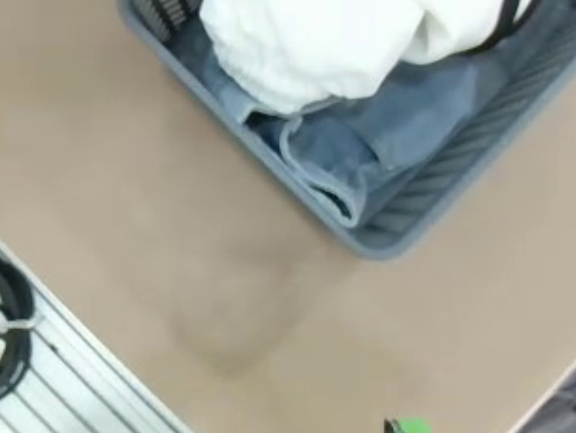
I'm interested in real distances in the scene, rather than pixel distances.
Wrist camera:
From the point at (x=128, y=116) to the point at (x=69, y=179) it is 6 cm.
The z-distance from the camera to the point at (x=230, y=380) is 50 cm.
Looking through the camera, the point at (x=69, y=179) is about 49 cm away.
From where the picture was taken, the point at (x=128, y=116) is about 50 cm away.
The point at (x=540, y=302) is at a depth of 51 cm.
